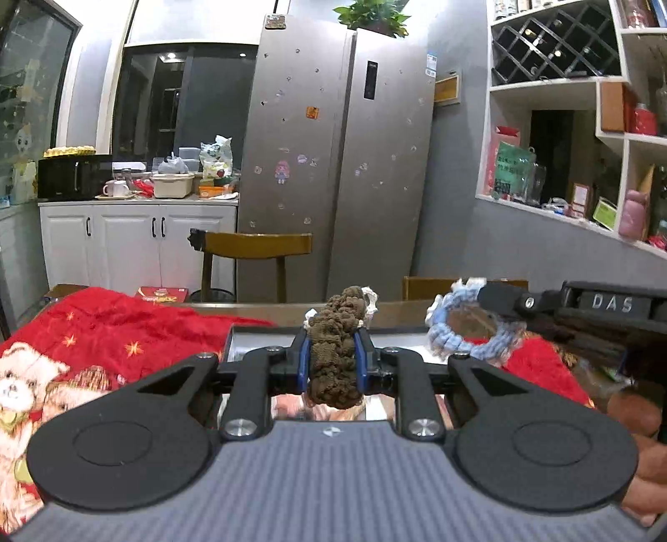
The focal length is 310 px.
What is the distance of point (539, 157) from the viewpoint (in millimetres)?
1176

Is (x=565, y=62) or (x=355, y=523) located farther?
(x=565, y=62)

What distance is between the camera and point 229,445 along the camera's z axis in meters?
0.054

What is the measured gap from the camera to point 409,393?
0.076 meters

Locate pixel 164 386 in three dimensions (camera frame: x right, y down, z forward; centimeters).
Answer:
(-5.0, 3.6, 7.7)

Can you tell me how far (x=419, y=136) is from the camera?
1508 mm

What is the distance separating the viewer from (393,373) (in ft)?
0.316

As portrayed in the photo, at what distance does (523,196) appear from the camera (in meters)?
1.141

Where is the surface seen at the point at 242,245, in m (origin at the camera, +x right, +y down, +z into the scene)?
(-0.339, -0.064, 1.128)

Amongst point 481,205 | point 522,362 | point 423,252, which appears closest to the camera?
point 522,362

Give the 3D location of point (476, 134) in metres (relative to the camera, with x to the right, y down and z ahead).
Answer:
(0.685, -0.613, 1.303)

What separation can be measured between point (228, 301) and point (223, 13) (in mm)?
2019

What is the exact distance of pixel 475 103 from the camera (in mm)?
1283

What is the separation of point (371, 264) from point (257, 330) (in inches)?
49.16

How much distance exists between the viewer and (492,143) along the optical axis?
47.77 inches

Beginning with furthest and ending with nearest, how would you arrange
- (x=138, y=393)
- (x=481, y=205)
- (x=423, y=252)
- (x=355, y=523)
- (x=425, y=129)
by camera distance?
(x=423, y=252)
(x=425, y=129)
(x=481, y=205)
(x=138, y=393)
(x=355, y=523)

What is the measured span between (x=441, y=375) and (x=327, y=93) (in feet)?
4.817

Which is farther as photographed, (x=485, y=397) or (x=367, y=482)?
(x=485, y=397)

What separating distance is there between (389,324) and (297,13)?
7.459 ft

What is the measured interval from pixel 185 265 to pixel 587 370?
1.907 meters

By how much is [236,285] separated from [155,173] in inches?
37.19

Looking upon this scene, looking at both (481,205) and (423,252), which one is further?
(423,252)

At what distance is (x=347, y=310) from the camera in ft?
0.501
